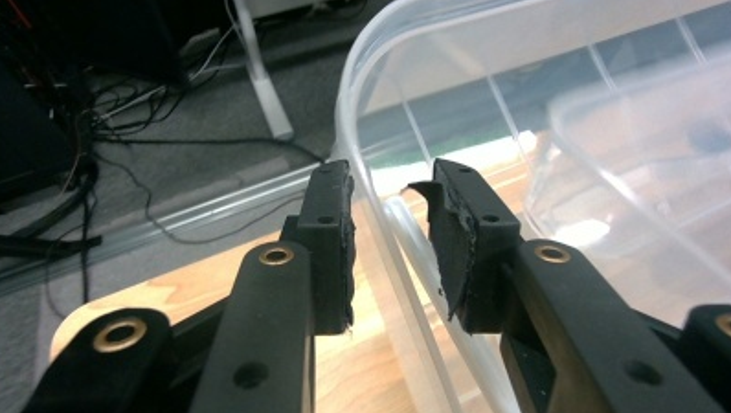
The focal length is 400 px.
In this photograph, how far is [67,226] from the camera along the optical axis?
1.122 metres

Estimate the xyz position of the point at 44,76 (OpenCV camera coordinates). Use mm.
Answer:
(-991, -404, 1212)

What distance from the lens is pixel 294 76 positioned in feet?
5.096

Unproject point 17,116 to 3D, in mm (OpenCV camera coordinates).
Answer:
(-902, -233, 1017)

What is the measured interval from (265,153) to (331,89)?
0.392 metres

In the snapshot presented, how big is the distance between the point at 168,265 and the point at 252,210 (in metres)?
0.266

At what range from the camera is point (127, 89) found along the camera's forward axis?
59.96 inches

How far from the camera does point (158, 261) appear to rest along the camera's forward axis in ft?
3.478

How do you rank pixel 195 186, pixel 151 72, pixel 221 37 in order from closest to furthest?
pixel 195 186
pixel 151 72
pixel 221 37

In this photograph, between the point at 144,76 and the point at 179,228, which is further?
the point at 144,76

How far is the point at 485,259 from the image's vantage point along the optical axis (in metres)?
0.083

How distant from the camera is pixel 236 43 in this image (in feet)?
5.412

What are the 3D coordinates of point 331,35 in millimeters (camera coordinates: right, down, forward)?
(-148, -748, 1730)

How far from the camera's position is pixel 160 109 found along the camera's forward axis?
1446 millimetres

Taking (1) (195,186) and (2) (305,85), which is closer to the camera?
(1) (195,186)

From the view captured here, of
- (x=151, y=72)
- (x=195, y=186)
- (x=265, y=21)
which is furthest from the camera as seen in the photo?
(x=265, y=21)

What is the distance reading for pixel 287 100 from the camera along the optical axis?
1.464 meters

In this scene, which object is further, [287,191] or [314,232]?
[287,191]

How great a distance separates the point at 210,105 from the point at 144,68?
241 millimetres

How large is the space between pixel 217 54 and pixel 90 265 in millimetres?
971

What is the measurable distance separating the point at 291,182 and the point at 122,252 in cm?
49.9

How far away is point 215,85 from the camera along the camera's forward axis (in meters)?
1.528

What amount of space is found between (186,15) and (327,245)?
73.78 inches
